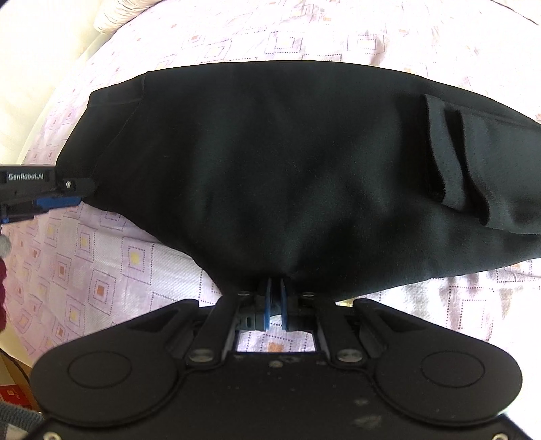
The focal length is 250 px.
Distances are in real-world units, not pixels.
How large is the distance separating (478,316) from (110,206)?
1.040 ft

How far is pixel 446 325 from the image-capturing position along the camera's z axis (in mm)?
128

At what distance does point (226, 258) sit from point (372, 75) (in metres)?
0.189

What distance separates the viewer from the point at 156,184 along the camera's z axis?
0.190 metres

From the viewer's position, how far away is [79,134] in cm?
22.9

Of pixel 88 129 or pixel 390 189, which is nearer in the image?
pixel 390 189

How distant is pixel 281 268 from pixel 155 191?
0.394ft

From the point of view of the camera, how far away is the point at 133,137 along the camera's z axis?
0.213 metres

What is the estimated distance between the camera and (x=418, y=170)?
0.150 m

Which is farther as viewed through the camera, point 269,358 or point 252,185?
point 252,185

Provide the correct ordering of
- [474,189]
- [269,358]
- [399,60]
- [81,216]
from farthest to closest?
[81,216] → [399,60] → [474,189] → [269,358]

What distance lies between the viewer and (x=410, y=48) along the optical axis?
19.3 cm

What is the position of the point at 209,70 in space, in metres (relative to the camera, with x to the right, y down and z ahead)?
(-0.068, -0.150, 0.211)

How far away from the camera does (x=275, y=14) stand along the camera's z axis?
0.830 feet

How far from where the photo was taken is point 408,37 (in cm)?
19.9

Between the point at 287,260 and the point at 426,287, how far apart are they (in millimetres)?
93

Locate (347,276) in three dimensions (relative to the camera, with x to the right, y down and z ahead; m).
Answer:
(0.042, 0.033, 0.148)

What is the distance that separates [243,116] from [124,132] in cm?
13.7

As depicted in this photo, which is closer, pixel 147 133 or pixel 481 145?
pixel 481 145

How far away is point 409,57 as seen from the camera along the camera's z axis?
0.189 meters

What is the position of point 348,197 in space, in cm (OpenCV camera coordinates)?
(4.5, -1.6, 15.7)

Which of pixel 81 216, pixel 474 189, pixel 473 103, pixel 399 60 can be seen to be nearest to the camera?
pixel 474 189

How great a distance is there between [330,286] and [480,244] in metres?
0.105
